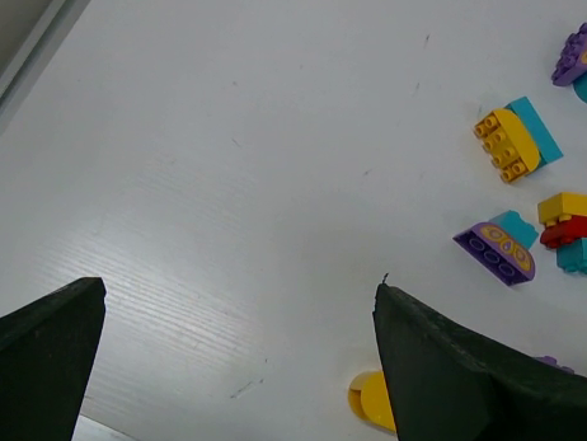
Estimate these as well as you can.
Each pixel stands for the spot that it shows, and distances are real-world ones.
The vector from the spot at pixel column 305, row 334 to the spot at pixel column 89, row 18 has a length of 33.2cm.
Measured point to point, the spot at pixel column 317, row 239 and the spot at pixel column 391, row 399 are 28.7cm apart.
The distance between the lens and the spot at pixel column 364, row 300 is 40.9cm.
